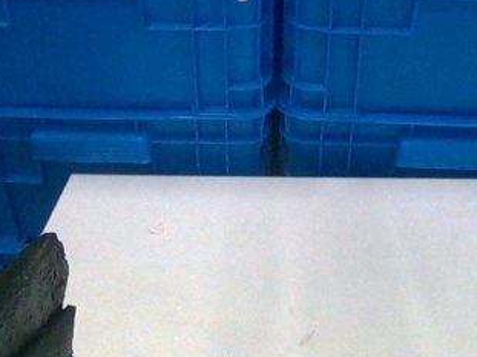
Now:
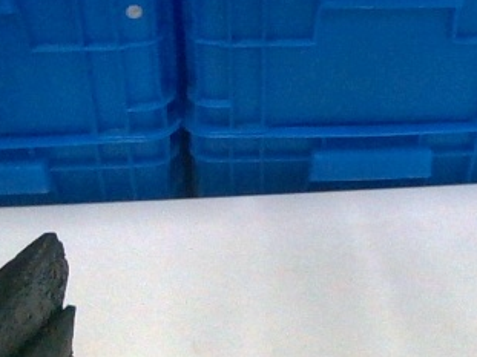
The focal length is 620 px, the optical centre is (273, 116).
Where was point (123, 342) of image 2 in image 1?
[223, 302]
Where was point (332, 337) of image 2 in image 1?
[421, 313]
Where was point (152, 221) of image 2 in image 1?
[246, 195]
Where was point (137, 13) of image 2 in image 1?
out of view
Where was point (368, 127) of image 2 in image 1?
[457, 118]
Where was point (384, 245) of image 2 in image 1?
[470, 232]
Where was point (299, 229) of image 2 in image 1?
[387, 211]
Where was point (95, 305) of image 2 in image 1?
[196, 268]
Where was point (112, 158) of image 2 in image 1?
[210, 134]
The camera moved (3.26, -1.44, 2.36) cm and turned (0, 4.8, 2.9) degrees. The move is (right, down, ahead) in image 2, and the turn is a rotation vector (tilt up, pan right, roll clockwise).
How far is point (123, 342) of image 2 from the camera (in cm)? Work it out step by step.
Same point in image 1: (223, 302)
Lens distortion: small
Corrected for the turn = (223, 302) rotated by (0, -4.8, -2.9) degrees = (180, 307)
Disparity in x = 180 - 123 = 57 px
Pixels from centre = 180 - 273 = -93 px
Depth = (focal length * move right - pixels from centre * move ahead) / disparity = (620 * 3.26 - (-93) * 2.36) / 57 = (2021.2 - (-219.48)) / 57 = 2240.68 / 57 = 39.3 cm
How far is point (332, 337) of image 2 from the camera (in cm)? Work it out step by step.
Same point in image 1: (421, 313)
Lens distortion: small
Corrected for the turn = (421, 313) rotated by (0, -4.8, -2.9) degrees = (377, 303)
Disparity in x = 377 - 332 = 45 px
Pixels from centre = 377 - 273 = 104 px
Depth = (focal length * move right - pixels from centre * move ahead) / disparity = (620 * 3.26 - 104 * 2.36) / 45 = (2021.2 - 245.44) / 45 = 1775.76 / 45 = 39.5 cm
